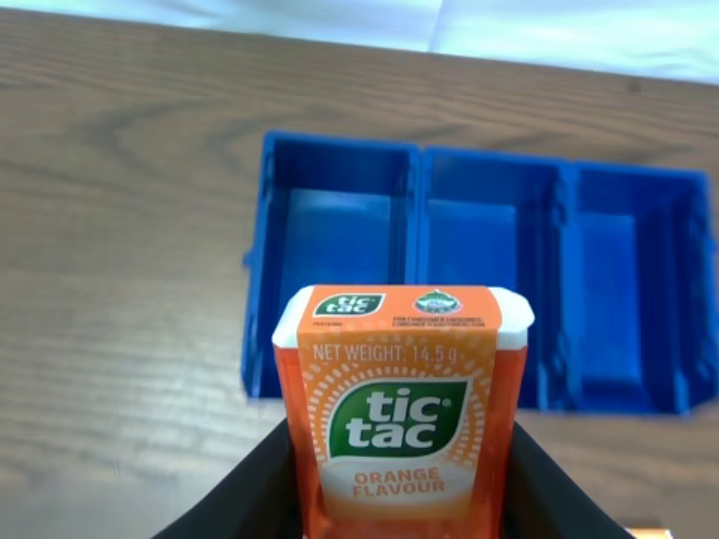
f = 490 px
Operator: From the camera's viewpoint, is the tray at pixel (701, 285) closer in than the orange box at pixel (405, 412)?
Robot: No.
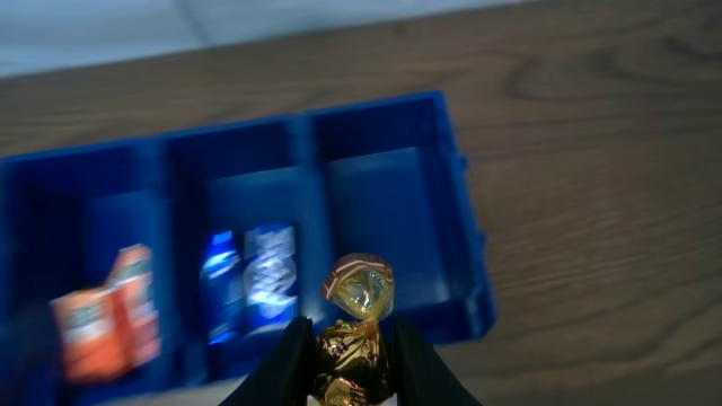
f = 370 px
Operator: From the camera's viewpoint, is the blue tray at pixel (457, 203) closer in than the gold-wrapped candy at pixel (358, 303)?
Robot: No.
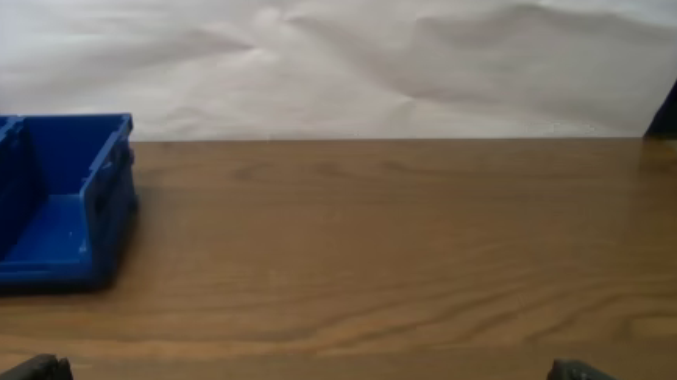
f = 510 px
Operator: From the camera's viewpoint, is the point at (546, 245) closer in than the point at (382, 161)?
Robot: Yes.
